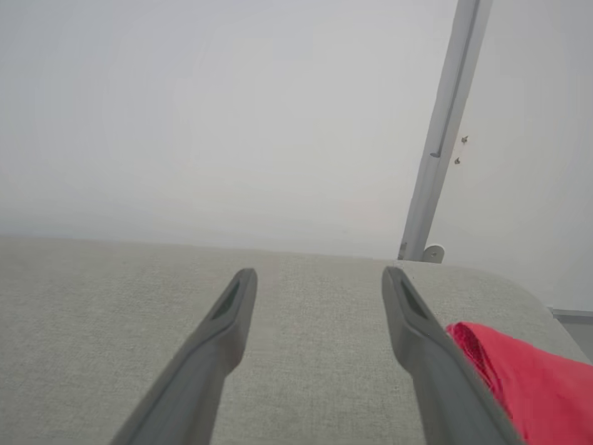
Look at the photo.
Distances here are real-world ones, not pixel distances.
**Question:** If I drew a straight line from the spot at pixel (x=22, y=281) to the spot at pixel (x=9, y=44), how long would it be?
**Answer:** 347 millimetres

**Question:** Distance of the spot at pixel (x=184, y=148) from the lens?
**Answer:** 516 millimetres

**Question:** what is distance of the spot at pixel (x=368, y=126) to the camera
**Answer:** 486 millimetres

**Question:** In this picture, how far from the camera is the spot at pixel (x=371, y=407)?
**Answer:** 238 millimetres

